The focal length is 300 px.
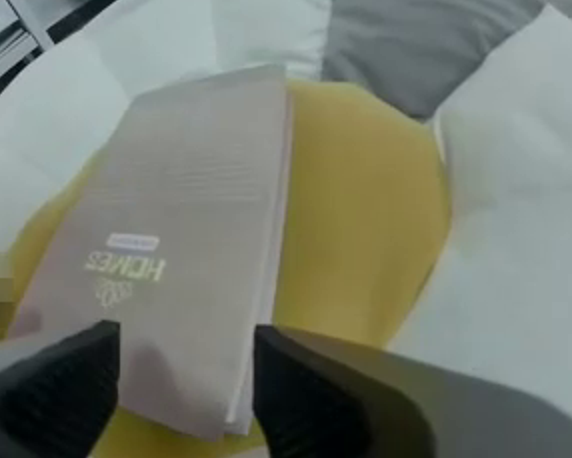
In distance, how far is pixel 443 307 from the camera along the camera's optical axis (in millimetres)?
167

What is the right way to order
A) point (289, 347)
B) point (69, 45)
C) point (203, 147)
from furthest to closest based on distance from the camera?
point (69, 45)
point (203, 147)
point (289, 347)

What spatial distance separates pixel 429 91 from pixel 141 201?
0.948ft

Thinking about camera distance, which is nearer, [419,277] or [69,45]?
[419,277]

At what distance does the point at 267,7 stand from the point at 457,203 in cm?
36.2

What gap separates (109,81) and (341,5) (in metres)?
0.36

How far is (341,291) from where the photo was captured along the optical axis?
185mm

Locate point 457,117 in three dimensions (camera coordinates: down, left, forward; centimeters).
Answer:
(-8.9, -15.1, 25.0)

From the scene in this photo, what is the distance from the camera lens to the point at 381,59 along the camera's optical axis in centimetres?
30.4

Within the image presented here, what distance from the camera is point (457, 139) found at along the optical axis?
0.24 meters

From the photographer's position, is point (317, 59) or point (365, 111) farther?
point (317, 59)

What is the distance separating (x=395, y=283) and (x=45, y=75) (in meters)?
0.58

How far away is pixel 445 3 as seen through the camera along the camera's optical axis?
0.923 ft

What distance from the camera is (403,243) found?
0.20 metres

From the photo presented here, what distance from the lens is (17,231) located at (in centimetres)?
26.2

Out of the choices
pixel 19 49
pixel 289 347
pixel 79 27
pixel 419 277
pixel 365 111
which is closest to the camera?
pixel 289 347

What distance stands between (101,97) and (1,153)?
0.18 metres

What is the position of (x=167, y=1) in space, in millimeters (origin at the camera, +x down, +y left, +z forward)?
(-395, 183, 404)

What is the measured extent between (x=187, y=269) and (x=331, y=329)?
8.7 centimetres

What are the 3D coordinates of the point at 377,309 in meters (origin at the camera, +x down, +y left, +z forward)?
(0.045, -0.053, 0.180)

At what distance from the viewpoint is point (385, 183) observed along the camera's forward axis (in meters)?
0.22

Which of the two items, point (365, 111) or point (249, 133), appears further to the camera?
point (365, 111)

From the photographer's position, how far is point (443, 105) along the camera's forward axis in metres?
0.28
